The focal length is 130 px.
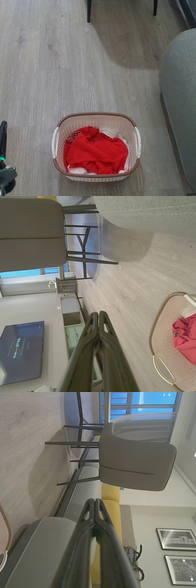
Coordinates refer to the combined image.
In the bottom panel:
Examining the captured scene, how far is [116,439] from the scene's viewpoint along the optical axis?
3.091 feet

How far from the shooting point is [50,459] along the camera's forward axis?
1058 mm

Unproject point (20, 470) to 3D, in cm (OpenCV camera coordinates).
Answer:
(-42.7, -10.6, 71.7)

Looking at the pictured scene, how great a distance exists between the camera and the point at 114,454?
98.1 cm

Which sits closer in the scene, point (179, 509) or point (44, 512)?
point (44, 512)

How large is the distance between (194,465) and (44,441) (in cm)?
343.2

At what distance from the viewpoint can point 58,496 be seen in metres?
1.253

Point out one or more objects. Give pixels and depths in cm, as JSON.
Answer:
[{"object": "grey chair", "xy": [136, 465], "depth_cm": 95.9}]

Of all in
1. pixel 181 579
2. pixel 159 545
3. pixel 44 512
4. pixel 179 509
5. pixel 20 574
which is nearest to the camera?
pixel 20 574

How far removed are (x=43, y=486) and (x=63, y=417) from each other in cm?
78.1

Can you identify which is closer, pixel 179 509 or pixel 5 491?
pixel 5 491

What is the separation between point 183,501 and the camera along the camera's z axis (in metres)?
2.712

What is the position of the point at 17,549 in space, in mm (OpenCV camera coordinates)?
(-367, 273, 603)

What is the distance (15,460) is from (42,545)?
45.2cm

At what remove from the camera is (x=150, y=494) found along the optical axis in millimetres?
2926

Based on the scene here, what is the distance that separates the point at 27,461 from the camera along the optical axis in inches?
30.70

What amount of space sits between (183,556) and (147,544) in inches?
22.15

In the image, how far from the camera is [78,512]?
1131 mm
